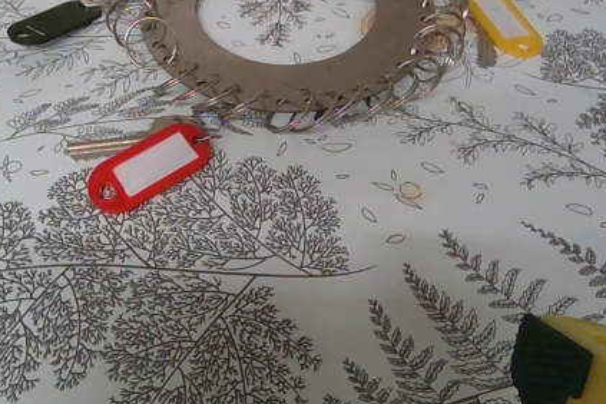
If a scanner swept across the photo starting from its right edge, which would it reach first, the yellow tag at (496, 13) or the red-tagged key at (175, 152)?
the yellow tag
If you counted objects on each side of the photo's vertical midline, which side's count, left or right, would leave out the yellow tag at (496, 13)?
left
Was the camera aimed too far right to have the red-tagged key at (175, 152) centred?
yes
